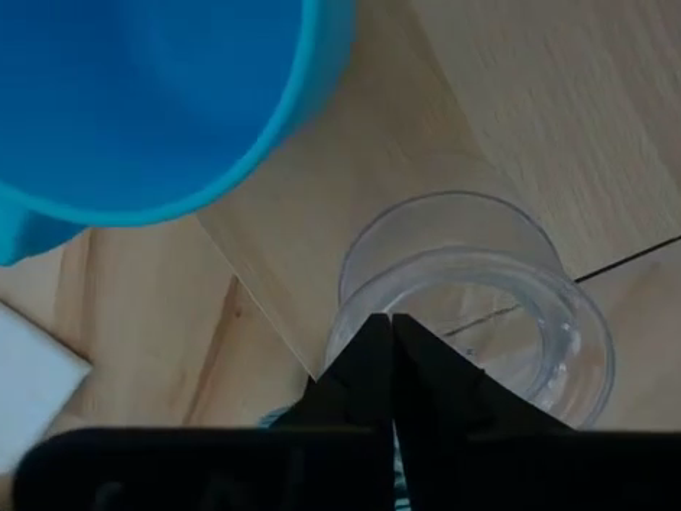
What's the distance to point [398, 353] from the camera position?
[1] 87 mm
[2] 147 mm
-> 1
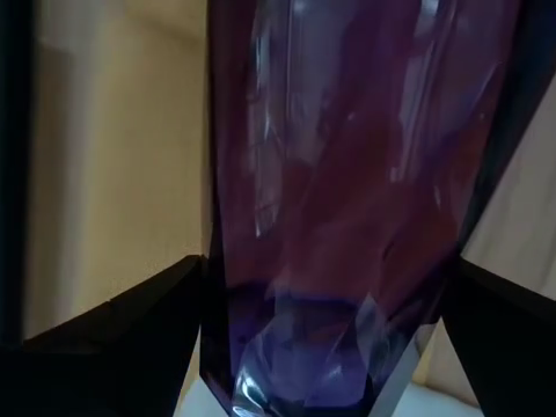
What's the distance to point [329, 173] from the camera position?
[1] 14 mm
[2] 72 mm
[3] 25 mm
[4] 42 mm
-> 2
